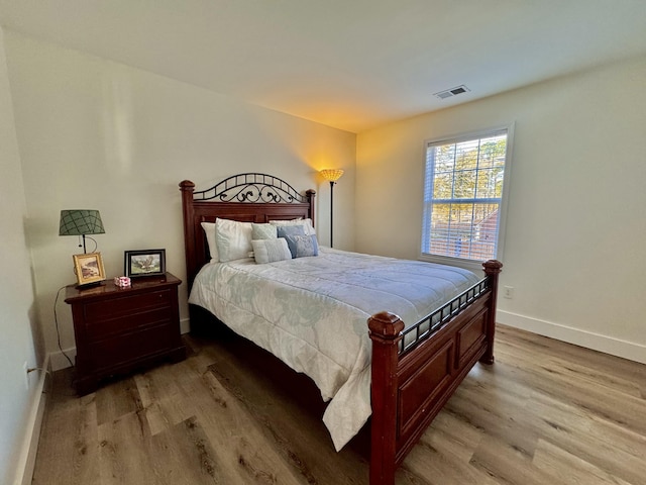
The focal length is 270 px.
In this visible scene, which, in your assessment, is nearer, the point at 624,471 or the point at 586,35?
the point at 624,471

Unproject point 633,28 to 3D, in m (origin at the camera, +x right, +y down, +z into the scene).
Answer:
(2.14, -1.47, 1.88)

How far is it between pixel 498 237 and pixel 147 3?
3.60m

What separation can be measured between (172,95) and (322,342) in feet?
8.88

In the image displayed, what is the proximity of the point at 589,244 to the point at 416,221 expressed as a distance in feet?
5.66

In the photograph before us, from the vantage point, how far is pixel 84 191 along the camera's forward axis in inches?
88.0

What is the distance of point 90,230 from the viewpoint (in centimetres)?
195

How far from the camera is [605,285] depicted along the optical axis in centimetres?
247

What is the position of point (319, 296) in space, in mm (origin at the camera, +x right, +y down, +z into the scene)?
(-21, 315, 1597)

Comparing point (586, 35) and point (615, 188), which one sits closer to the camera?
point (586, 35)

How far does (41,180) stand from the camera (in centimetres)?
206

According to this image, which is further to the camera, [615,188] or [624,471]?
[615,188]

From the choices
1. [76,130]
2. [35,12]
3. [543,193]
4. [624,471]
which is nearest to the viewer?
[624,471]

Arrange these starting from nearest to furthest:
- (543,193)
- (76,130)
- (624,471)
(624,471) < (76,130) < (543,193)

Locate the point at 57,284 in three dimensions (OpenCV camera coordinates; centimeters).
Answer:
(-212, 33, 217)

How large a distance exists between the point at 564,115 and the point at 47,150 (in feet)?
14.5

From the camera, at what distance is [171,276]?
7.97 ft

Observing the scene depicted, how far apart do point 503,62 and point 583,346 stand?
269cm

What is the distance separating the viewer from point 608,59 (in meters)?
2.26

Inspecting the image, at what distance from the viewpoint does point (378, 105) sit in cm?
325

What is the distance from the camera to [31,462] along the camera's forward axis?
1344 millimetres

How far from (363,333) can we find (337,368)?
0.22 metres

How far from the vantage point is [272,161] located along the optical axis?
3436 mm
